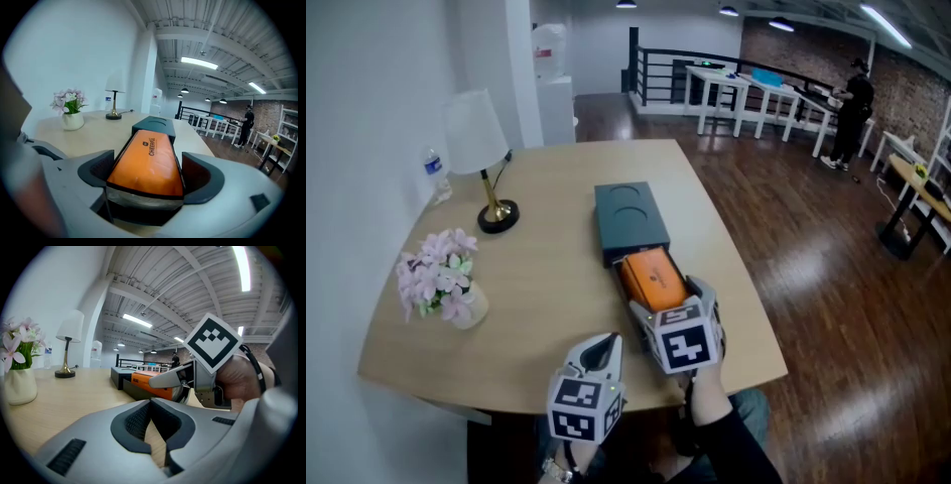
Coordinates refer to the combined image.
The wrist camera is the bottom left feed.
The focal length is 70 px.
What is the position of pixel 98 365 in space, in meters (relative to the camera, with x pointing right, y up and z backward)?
(-1.272, -0.023, -1.538)

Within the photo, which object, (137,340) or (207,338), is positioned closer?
(207,338)

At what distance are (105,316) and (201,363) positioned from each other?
12.185ft

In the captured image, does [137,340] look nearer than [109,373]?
No

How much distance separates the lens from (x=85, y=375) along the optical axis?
1.205 feet

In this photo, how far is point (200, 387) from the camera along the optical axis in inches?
3.37

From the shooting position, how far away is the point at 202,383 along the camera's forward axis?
84 mm

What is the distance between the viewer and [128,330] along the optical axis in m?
3.913

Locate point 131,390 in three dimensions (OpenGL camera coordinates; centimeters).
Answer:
(-5.9, -8.5, -22.2)

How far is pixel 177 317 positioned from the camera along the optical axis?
2.266 meters

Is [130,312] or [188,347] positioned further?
[130,312]

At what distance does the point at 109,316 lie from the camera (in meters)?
2.490

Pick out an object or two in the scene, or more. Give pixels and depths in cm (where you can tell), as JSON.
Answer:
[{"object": "container", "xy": [122, 374], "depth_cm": 27.4}, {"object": "pack", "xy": [142, 379]}]

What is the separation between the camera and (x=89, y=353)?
45.34 inches

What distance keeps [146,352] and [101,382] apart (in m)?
5.113

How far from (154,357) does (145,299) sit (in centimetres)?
377.0

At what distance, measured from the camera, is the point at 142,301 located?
1566 mm

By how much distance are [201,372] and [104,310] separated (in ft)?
11.726
